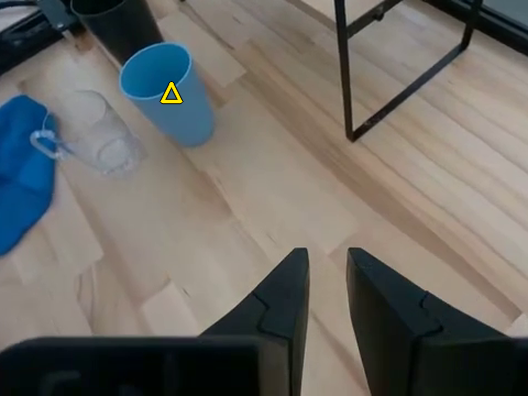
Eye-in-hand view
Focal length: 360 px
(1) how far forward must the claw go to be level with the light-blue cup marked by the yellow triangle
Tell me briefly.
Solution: About 27.4 cm, forward only.
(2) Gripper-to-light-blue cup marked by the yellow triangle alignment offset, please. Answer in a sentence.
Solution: You'd go 13.9 cm to the left and 3.1 cm up.
